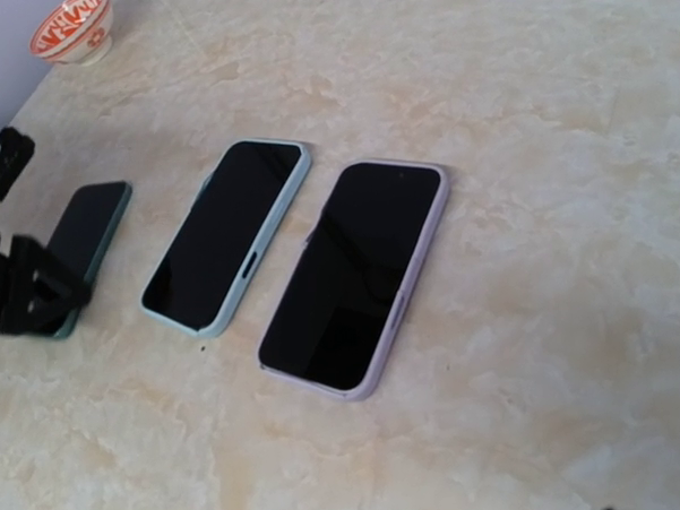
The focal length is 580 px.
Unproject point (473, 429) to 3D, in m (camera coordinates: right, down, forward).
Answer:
(0.065, 0.084, 0.270)

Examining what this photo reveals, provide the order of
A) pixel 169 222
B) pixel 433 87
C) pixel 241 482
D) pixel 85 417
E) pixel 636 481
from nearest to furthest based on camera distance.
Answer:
1. pixel 636 481
2. pixel 241 482
3. pixel 85 417
4. pixel 433 87
5. pixel 169 222

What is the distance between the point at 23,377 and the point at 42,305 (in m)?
0.077

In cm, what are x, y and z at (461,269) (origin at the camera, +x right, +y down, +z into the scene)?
(6.7, 0.8, 31.8)

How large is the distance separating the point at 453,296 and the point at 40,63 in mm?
685

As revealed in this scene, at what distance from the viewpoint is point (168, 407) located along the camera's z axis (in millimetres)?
344

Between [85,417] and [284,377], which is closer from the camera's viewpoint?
[284,377]

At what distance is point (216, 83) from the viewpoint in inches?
19.91

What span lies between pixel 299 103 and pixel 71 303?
9.10 inches

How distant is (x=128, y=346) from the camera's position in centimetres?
38.2

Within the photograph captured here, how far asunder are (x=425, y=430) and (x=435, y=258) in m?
0.099

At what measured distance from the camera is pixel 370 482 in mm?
275

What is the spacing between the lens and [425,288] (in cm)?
32.0

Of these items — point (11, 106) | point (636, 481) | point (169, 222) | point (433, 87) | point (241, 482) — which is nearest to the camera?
point (636, 481)

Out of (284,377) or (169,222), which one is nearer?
(284,377)

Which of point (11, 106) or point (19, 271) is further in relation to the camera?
point (11, 106)

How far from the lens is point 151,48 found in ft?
1.959

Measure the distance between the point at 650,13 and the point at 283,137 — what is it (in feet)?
0.927

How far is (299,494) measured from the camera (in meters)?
0.285

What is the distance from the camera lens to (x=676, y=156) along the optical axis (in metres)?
0.300

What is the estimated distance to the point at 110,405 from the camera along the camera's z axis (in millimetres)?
361

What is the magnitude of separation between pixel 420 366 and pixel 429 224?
8.2cm

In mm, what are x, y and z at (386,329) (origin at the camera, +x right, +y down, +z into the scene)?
(24, 39, 302)
